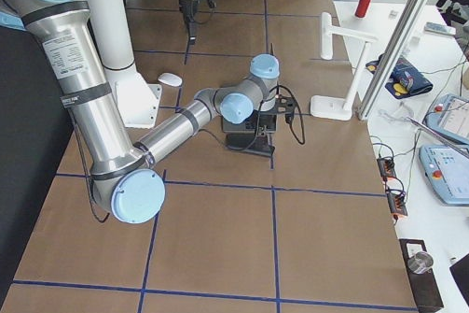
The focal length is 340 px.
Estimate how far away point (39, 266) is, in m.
1.06
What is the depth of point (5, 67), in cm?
104.7
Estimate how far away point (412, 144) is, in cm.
150.4
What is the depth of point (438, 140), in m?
1.49
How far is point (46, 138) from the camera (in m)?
1.37
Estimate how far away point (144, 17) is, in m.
1.90
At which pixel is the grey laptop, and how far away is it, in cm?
(262, 120), 104.3 cm
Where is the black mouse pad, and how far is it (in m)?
(260, 145), 1.099 m
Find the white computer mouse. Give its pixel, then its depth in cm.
(170, 78), 156.7 cm
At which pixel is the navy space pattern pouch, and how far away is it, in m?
(404, 79), 1.726 m
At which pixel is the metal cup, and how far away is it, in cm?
(420, 262), 108.2 cm
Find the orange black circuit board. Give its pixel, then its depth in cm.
(386, 165), 138.3 cm
